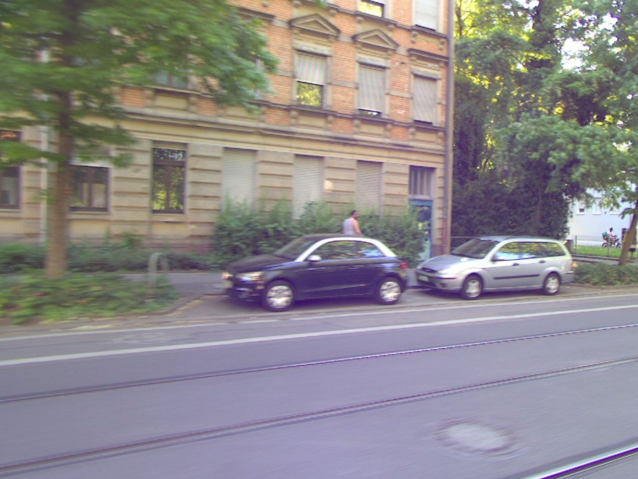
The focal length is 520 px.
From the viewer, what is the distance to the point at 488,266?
40.1 feet

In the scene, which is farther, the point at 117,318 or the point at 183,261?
the point at 183,261

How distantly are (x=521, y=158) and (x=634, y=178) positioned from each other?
694 centimetres

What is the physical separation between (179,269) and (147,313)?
16.8 ft

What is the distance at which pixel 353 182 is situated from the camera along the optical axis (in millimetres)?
18401

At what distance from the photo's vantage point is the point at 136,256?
14.2 m

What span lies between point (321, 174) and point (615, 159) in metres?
9.39

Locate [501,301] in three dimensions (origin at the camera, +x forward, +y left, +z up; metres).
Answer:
(10.73, -3.92, -1.29)

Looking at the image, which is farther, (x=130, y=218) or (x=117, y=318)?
(x=130, y=218)

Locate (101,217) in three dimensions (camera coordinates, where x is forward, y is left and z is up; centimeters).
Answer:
(1516, 590, 59)

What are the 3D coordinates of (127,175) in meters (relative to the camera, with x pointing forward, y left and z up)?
(15.30, 5.31, 1.73)

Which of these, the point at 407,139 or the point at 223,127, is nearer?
the point at 223,127

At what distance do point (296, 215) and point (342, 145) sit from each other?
347cm

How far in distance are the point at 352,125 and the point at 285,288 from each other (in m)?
9.32

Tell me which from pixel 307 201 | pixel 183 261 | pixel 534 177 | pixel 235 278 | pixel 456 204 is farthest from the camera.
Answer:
pixel 456 204

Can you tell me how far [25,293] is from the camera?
8.94 m

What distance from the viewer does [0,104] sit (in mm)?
8351

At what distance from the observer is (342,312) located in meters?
9.54

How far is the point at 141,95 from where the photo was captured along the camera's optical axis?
50.4ft

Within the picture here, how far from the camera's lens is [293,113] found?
56.0ft

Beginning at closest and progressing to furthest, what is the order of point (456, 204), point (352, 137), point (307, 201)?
point (307, 201) < point (352, 137) < point (456, 204)

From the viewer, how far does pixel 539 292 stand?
12737 mm

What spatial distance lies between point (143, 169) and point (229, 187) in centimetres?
253
